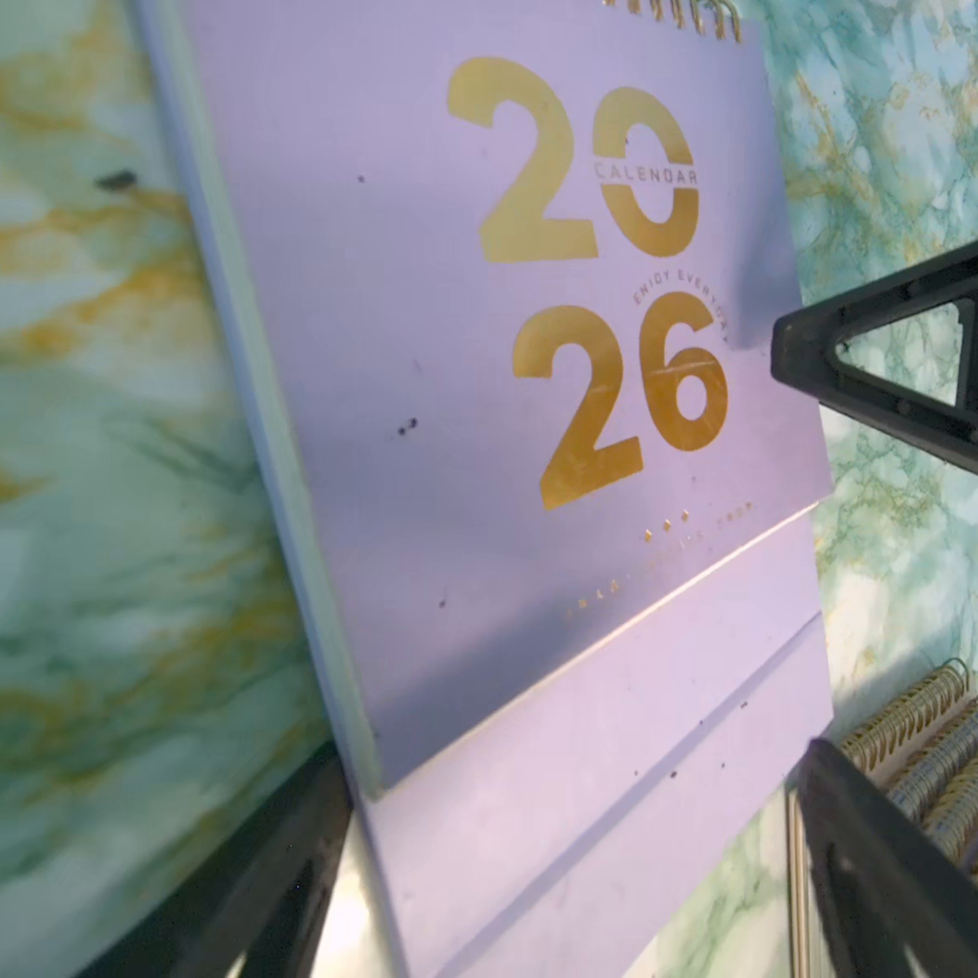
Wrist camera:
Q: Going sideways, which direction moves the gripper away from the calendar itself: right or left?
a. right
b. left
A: a
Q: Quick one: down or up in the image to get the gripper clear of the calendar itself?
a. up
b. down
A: b
